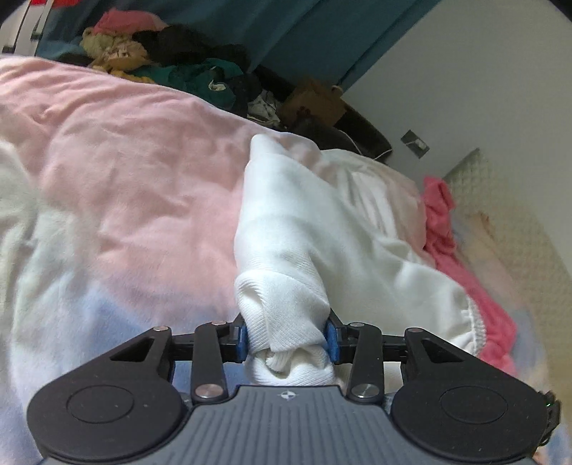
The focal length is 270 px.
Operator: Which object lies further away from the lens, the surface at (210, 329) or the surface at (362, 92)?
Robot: The surface at (362, 92), I'd say.
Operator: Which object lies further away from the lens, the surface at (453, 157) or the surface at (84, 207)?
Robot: The surface at (453, 157), I'd say.
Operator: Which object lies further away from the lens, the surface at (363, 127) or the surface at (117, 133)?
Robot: The surface at (363, 127), I'd say.
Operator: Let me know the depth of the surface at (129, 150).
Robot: Roughly 162 mm from the viewpoint.
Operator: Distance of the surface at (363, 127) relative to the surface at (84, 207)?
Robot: Straight line: 1462 mm.
